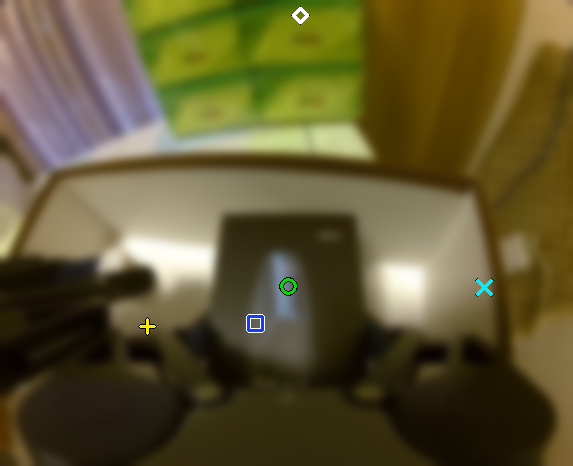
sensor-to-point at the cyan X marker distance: 11.2 cm.
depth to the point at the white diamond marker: 22.4 cm.
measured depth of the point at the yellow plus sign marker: 22.2 cm.
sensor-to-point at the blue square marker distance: 11.5 cm.
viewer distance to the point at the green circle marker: 12.2 cm.
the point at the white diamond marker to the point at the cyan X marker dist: 29.4 cm.
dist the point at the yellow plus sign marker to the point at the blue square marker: 16.4 cm.
